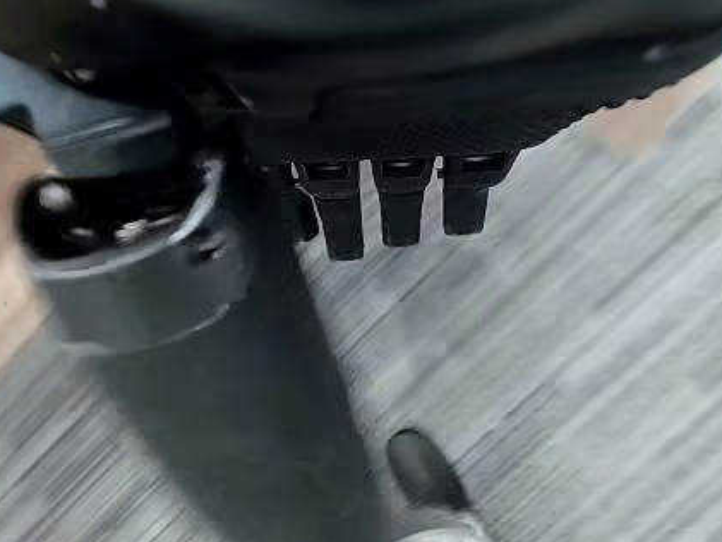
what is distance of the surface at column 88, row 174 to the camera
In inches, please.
Close to 2.3in.
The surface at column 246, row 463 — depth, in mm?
The depth is 73mm.
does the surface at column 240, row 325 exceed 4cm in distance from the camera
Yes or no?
Yes.
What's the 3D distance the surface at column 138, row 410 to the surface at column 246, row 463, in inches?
0.7in or so.
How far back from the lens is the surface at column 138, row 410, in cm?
I'd estimate 6.5cm.
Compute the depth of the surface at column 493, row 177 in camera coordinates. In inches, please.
That's 4.3in.
